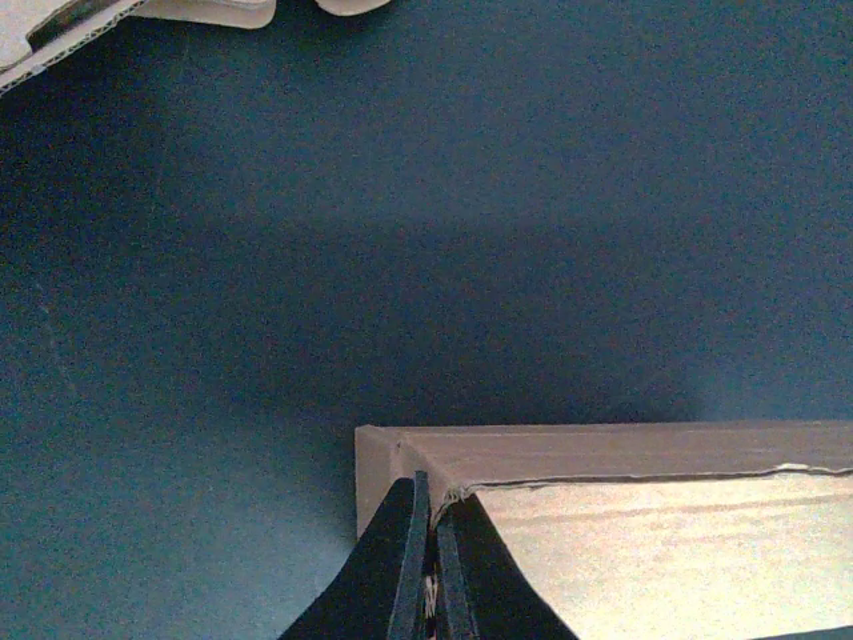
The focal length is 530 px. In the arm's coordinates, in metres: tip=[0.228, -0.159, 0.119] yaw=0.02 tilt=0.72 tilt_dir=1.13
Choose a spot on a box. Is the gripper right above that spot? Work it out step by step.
Box: at (703, 530)
Spot straight below the gripper: (326, 461)
Error right in the picture ≈ 0.087 m
Error up in the picture ≈ -0.014 m
Picture right, in the arm's axes = (cos(yaw), sin(yaw)) = (cos(0.02), sin(0.02)) = (1.000, 0.020)
Picture up, in the arm's axes = (-sin(yaw), cos(yaw)) = (-0.020, 1.000)
Move = error right × picture right + error up × picture up = 0.087 × (1.000, 0.020) + (-0.014) × (-0.020, 1.000) = (0.087, -0.012) m
New position = tip + move = (0.228, -0.159) + (0.087, -0.012) = (0.315, -0.171) m
Length of the move = √(0.087² + (-0.012)²) = 0.088 m
Lined up (within 0.02 m)? 0.088 ≥ 0.02, so no
